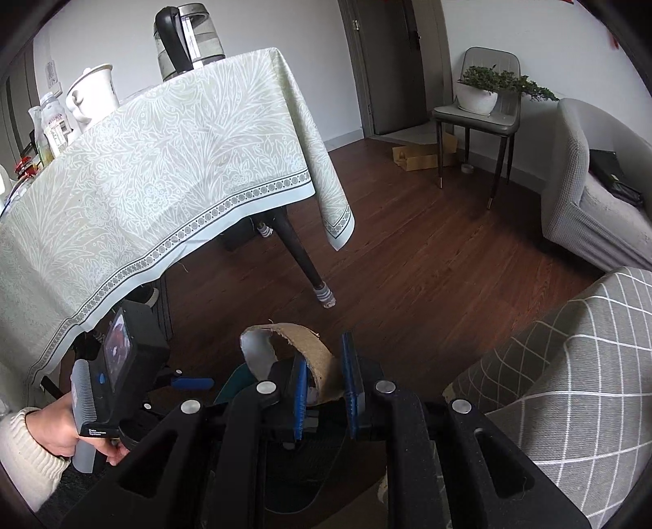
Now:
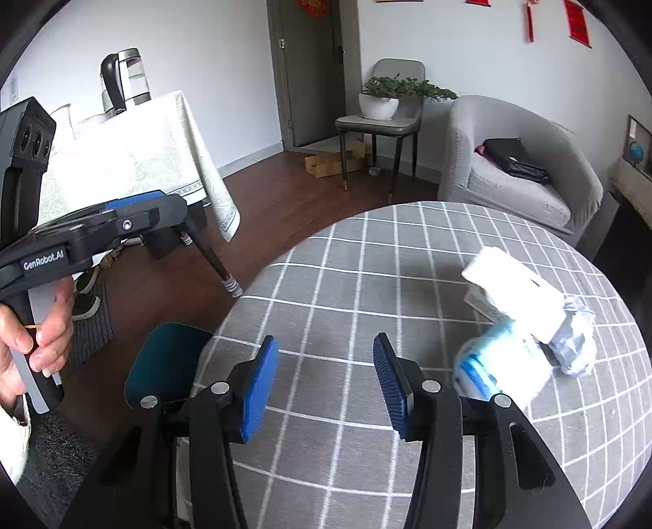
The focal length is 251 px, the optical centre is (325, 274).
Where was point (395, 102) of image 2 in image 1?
[495, 96]
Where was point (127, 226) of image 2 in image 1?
moved
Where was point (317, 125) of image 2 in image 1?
[397, 113]
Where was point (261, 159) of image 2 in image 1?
[340, 146]
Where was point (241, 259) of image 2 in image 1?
[331, 261]
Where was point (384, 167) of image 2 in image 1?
[477, 165]
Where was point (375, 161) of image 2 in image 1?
[468, 158]
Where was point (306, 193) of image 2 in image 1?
[398, 187]
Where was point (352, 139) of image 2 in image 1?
[442, 132]
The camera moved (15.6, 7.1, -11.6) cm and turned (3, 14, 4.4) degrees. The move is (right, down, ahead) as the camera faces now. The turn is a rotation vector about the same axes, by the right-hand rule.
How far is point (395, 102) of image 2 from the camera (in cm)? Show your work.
Same point in image 1: (495, 96)
Lens distortion: too large to triangulate
Depth ≈ 107.1 cm
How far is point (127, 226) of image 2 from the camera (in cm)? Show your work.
Same point in image 1: it moved, so can't triangulate
Depth ≈ 9.8 cm
